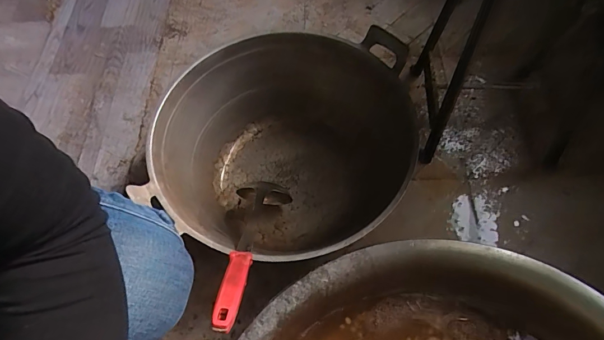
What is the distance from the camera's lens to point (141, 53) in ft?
3.013

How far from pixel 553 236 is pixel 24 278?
0.719 meters

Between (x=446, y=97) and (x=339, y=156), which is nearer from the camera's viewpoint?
(x=446, y=97)

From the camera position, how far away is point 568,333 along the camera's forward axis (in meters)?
0.463

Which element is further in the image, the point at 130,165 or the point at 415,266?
the point at 130,165

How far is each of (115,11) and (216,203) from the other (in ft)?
2.190

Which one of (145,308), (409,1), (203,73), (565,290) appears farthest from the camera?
(409,1)

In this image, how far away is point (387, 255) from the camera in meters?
0.478

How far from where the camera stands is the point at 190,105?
64.0 cm

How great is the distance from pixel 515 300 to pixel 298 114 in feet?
1.549

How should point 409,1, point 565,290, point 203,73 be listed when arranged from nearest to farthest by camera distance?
point 565,290
point 203,73
point 409,1

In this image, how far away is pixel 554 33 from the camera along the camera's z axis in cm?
31.7

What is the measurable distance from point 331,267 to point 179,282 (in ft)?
0.609

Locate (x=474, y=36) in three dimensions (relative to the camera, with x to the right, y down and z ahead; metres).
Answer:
(0.256, -0.197, 0.564)

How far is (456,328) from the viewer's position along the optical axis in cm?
51.7

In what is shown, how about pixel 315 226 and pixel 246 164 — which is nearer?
pixel 315 226

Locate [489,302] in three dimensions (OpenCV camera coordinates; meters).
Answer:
(0.247, 0.174, 0.500)

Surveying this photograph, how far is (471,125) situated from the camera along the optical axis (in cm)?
74.0

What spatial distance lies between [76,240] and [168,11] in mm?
874

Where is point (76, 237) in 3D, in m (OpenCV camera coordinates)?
(-0.160, 0.047, 0.269)

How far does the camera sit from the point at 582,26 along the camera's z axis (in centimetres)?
30.4

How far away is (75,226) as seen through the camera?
0.268 meters

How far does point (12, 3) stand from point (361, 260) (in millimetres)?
1184
